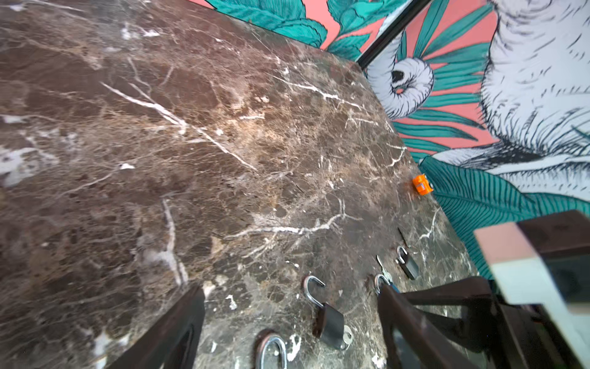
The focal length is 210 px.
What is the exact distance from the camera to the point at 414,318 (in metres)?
0.07

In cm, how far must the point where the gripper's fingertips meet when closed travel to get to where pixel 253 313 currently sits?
12.2

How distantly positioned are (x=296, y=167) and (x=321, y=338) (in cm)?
19.3

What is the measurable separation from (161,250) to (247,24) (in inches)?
15.48

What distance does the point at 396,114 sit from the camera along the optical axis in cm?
68.4

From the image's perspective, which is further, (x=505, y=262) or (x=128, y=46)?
(x=128, y=46)

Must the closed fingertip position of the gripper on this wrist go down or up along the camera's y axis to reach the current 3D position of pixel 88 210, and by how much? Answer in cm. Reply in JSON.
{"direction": "up", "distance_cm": 2.8}

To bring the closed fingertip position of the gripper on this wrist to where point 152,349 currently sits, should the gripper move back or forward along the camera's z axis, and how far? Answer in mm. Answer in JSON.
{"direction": "back", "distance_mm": 32}

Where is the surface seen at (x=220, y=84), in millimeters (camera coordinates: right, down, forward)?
(-95, -121, 287)

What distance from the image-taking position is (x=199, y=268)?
0.18 m

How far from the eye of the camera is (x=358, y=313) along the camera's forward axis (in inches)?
10.18

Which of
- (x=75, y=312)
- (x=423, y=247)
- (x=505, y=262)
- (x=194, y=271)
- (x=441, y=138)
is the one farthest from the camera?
(x=441, y=138)

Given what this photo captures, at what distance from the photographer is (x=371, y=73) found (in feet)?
2.37

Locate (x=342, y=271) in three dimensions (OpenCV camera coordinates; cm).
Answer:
(7.0, 11.4, 27.2)

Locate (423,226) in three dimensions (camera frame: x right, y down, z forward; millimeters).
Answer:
(297, 99, 456)

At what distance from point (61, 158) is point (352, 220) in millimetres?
332

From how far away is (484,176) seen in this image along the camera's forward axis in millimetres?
550

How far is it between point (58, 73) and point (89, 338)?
0.669 ft

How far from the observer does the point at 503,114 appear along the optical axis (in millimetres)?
506

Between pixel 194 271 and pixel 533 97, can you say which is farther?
pixel 533 97

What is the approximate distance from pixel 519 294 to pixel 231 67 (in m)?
0.36

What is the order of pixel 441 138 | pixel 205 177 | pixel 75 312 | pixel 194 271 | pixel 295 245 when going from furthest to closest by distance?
pixel 441 138
pixel 295 245
pixel 205 177
pixel 194 271
pixel 75 312

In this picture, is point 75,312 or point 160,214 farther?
point 160,214

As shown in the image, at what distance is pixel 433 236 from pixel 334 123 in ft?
1.07

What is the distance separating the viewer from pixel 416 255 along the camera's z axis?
39.1 cm

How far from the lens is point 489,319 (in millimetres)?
164

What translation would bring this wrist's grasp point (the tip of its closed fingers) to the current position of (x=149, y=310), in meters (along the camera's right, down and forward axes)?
(-0.102, 0.041, 0.058)
